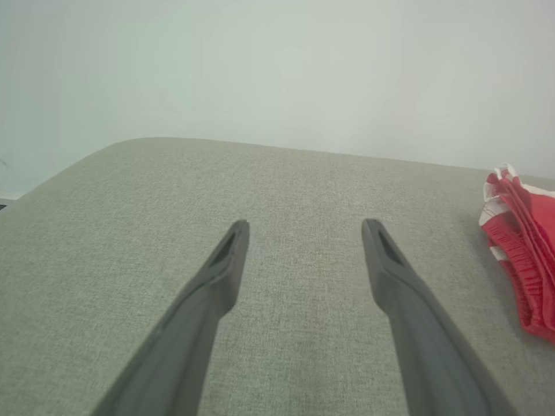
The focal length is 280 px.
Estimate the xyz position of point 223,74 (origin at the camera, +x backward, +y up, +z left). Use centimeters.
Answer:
(-58.2, 26.9, 10.8)

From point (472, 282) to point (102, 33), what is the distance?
732 mm

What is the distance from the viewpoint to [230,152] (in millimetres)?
434

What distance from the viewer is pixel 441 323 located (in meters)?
0.062

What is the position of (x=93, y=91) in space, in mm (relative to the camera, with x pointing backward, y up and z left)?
(-623, 248, 388)

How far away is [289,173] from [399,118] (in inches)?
14.04

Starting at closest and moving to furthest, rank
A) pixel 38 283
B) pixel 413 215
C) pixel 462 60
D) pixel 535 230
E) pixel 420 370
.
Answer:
pixel 420 370
pixel 535 230
pixel 38 283
pixel 413 215
pixel 462 60

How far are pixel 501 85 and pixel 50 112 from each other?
38.28 inches

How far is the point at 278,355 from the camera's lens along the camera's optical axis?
0.583ft

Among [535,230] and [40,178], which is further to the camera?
[40,178]

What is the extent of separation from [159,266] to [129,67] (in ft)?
1.743

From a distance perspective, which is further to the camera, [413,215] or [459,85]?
[459,85]

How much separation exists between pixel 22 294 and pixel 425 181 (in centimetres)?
43.6

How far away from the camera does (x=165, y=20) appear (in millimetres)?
547

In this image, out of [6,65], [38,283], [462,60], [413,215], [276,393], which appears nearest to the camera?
[276,393]

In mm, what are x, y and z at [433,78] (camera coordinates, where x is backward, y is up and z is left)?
(-541, 261, -314)

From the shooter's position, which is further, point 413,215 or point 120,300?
point 413,215

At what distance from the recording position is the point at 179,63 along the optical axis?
0.581 metres

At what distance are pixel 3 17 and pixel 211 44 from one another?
416 mm

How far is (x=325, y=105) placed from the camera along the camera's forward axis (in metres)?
0.591

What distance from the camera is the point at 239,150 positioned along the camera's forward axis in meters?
0.440

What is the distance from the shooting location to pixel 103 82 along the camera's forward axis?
61.3cm

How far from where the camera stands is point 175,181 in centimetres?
34.5
